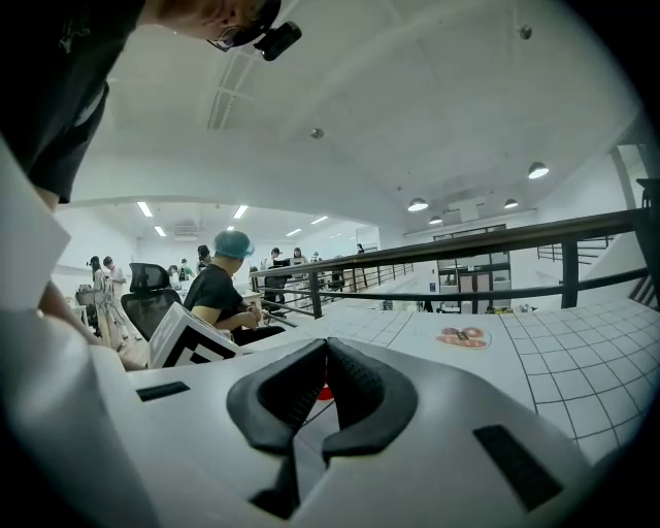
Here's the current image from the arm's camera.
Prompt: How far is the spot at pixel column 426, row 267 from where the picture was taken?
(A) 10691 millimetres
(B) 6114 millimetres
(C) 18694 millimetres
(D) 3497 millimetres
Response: B

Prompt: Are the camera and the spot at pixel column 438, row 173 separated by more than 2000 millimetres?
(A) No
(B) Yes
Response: B

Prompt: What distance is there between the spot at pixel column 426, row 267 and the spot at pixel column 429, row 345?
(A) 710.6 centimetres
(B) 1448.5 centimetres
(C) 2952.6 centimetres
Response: A

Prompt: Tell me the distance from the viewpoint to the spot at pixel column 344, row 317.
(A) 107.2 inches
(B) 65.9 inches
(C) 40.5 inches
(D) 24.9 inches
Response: D

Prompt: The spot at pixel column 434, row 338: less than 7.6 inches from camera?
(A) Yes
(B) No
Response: B

